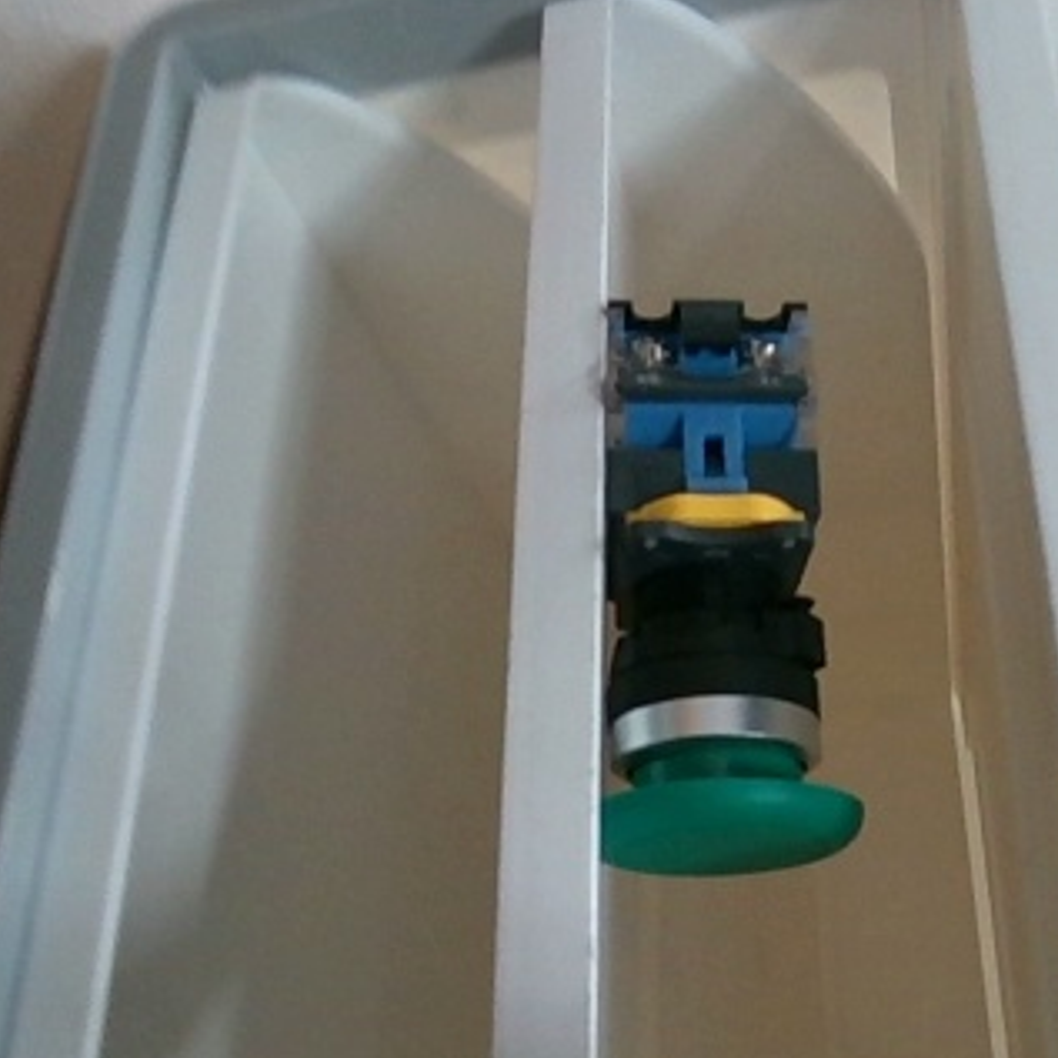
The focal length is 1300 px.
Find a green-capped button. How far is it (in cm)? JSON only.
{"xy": [722, 806], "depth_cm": 15.8}
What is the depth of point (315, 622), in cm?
23.5
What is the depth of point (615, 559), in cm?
17.2
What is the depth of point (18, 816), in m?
0.16
